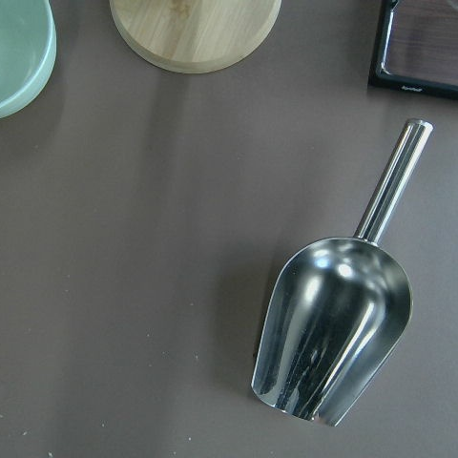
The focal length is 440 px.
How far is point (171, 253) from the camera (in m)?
0.364
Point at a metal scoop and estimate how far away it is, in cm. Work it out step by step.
Location: (341, 301)
Edges: (284, 411), (432, 128)
Apparent size = √((432 − 284)² + (411 − 128)²) = 319 px
True size ≈ 25.7 cm
Depth = focal length × true size / apparent size = 440 × 25.7 / 319 = 35.4 cm
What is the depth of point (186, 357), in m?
0.355
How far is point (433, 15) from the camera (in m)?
0.368
